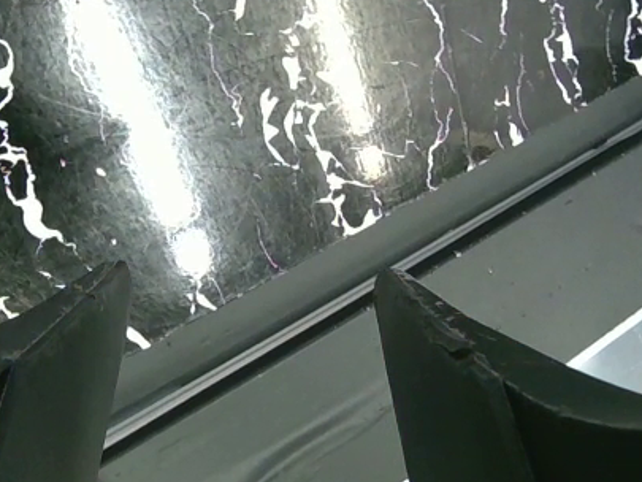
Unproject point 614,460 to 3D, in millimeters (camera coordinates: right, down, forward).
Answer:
(24, 18, 55)

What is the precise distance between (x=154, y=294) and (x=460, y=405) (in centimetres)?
19.7

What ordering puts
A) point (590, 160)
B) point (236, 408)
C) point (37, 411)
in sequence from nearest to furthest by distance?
point (37, 411) → point (236, 408) → point (590, 160)

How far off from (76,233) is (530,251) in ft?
0.859

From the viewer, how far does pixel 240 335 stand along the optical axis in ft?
0.980

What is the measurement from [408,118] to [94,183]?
0.155 m

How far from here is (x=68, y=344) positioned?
0.099m

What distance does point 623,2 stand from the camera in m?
0.361

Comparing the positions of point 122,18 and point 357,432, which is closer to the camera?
point 122,18

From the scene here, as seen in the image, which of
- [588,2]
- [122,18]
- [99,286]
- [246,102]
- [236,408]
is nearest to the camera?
[99,286]

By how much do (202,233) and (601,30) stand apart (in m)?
0.258

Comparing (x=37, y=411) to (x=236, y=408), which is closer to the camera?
(x=37, y=411)

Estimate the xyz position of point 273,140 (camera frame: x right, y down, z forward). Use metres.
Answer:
(-0.022, -0.045, 0.274)

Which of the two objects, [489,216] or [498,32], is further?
[489,216]

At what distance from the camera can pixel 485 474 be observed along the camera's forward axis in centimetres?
8.4

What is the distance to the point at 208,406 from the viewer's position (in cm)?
29.9

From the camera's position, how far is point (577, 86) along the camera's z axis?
14.27 inches

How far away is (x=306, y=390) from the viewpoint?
0.326 meters

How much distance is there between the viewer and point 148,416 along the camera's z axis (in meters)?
0.288

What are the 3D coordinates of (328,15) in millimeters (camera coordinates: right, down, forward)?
(3, -100, 269)

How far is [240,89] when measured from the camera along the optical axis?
0.258 metres

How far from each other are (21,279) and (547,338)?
1.039 feet

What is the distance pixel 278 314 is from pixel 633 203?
10.03 inches
